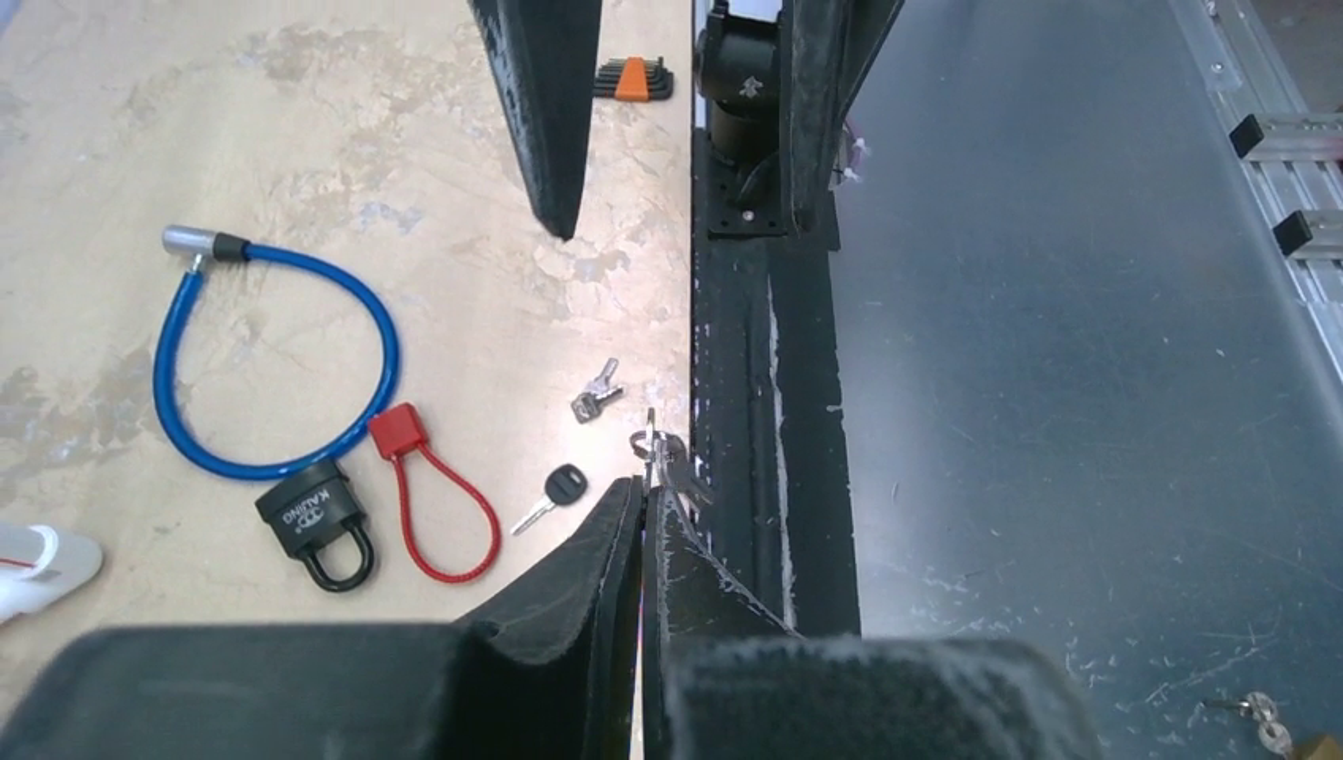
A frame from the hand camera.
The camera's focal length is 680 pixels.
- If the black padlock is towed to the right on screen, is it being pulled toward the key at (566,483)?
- yes
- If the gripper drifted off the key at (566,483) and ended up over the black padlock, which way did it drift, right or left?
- left
